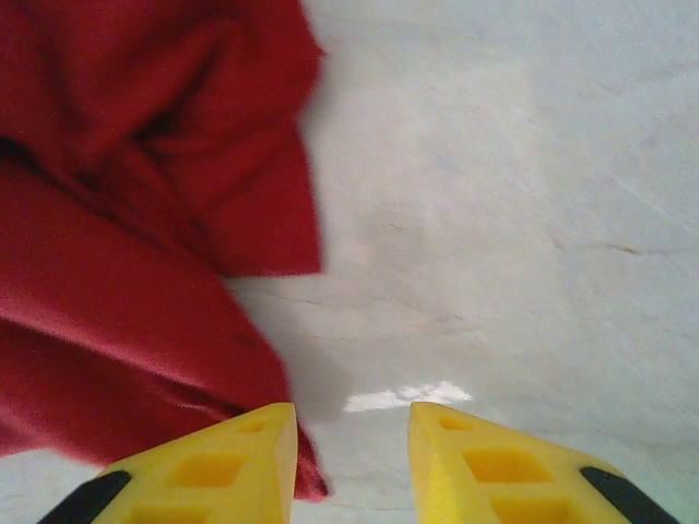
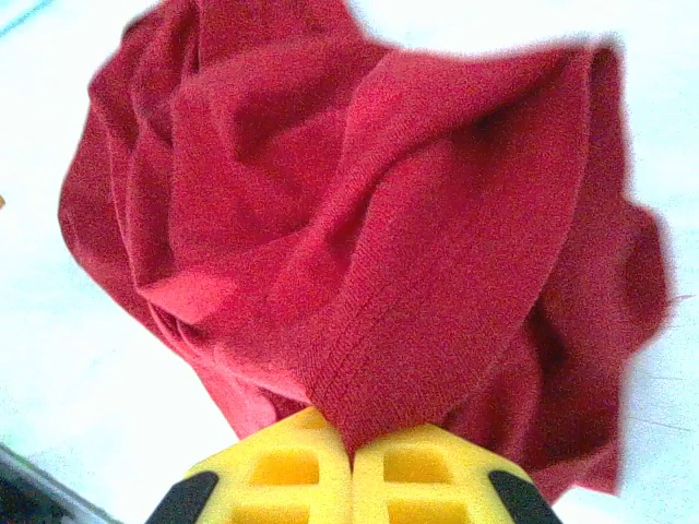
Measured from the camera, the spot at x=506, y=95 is 10.3 centimeters away.
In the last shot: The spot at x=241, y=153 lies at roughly 21.3 centimeters from the camera.
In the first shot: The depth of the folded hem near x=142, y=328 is 13.6 centimeters.
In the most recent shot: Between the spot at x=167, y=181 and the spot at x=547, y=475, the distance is 24.5 centimeters.
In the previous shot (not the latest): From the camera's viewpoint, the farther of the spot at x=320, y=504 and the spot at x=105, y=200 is the spot at x=320, y=504.
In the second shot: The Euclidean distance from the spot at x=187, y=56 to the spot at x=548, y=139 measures 26.4 centimeters.
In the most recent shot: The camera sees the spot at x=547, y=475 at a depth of 16.9 centimeters.
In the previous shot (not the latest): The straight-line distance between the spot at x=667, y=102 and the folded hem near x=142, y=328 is 20.6 centimeters.
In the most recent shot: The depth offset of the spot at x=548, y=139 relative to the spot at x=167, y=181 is -15.4 centimeters.
